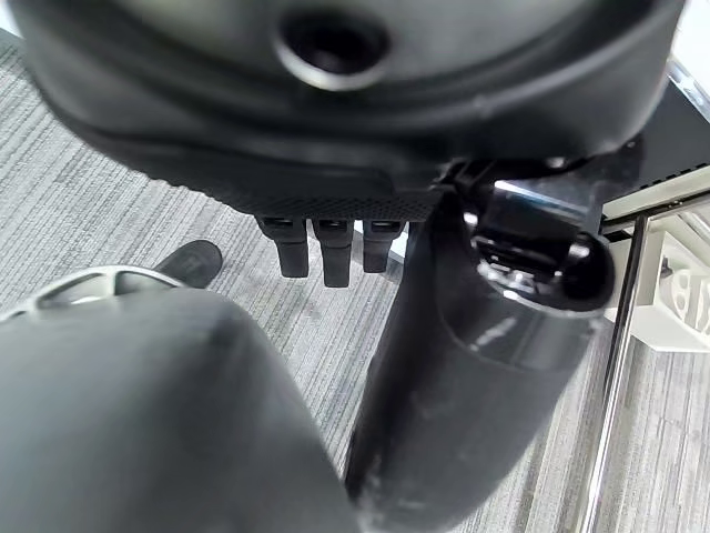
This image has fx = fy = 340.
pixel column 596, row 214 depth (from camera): 6.3 cm
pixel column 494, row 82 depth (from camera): 4.6 cm
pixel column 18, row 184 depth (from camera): 48.2 cm
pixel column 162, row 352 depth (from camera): 13.0 cm
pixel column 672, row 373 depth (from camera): 102.0 cm
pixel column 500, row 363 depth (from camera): 6.3 cm
